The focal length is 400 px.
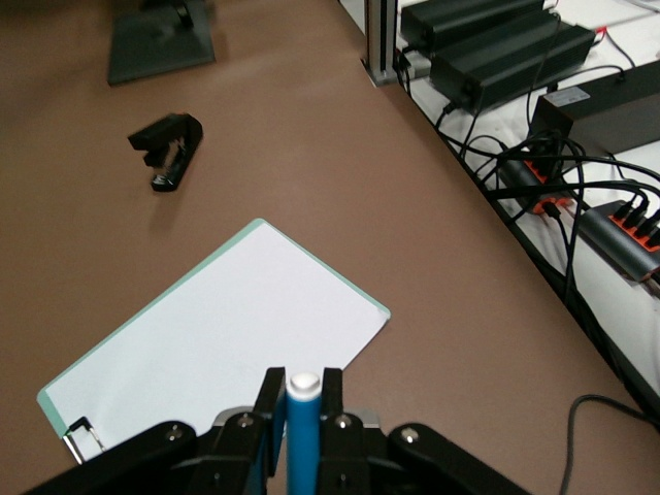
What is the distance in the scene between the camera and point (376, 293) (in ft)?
1.45

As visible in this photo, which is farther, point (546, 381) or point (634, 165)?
point (634, 165)

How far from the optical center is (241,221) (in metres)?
0.53

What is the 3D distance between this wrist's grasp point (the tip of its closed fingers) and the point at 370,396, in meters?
0.23

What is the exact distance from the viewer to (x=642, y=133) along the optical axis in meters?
0.53

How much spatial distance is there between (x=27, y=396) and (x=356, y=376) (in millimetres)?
337

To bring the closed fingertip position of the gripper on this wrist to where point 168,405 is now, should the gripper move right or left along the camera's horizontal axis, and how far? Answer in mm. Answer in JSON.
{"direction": "left", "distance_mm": 148}

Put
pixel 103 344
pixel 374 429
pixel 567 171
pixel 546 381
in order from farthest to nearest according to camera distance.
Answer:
pixel 567 171, pixel 103 344, pixel 546 381, pixel 374 429

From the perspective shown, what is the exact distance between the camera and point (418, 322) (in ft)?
1.37

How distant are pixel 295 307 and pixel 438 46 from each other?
55.2 cm

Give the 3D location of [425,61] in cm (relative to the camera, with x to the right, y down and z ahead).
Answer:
(17.1, -34.5, 72.9)

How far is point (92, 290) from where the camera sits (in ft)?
1.57

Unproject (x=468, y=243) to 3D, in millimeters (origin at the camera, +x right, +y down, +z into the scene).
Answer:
(162, -6, 473)

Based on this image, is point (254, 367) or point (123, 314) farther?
point (123, 314)

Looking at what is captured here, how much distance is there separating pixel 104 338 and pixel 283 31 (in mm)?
713

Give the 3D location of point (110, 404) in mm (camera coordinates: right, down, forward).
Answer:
(-218, 153, 390)

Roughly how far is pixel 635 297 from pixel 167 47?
90.9 cm

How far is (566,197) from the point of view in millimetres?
487

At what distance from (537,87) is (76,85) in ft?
2.81

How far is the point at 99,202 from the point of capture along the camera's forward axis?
572mm

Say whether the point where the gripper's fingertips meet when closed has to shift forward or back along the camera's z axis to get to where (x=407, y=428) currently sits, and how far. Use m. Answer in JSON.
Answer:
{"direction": "back", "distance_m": 0.051}

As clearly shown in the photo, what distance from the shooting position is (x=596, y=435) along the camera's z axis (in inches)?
13.36

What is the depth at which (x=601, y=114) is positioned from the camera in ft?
1.60

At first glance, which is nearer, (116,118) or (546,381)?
(546,381)

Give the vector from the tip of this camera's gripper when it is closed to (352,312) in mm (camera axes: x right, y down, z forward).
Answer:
(32, 9, 265)

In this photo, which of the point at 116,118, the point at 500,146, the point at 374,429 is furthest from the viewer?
the point at 116,118

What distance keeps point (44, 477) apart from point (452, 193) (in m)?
0.53
